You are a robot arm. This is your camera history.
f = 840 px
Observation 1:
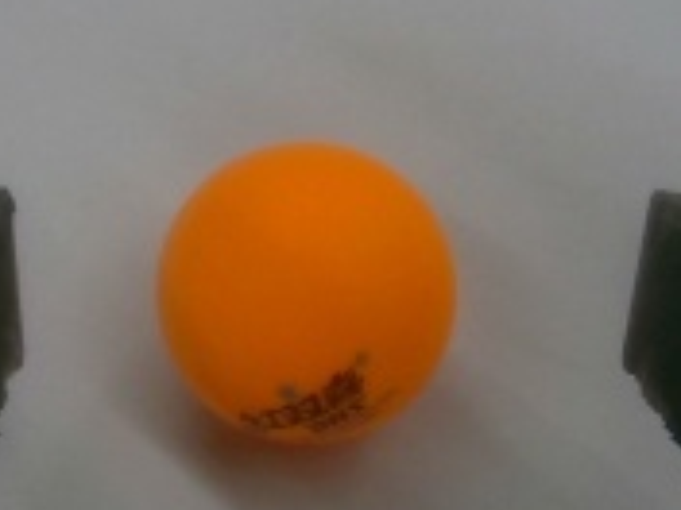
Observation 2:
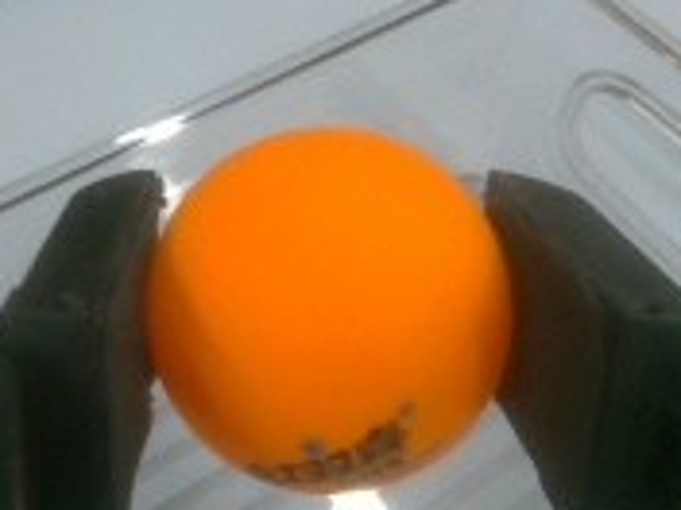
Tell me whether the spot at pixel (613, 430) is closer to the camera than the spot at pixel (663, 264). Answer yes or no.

yes

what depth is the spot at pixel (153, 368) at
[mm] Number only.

88

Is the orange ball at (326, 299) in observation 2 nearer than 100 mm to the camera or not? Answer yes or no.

yes

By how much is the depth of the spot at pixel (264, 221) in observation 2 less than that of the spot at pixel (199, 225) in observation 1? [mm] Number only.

25

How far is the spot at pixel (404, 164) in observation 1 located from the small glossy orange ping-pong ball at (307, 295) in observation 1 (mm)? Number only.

58

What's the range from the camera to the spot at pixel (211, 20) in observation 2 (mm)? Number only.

269

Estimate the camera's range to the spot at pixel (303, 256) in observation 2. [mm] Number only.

80

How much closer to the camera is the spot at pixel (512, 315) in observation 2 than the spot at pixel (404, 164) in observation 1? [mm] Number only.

62

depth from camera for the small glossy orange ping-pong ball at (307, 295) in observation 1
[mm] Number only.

102

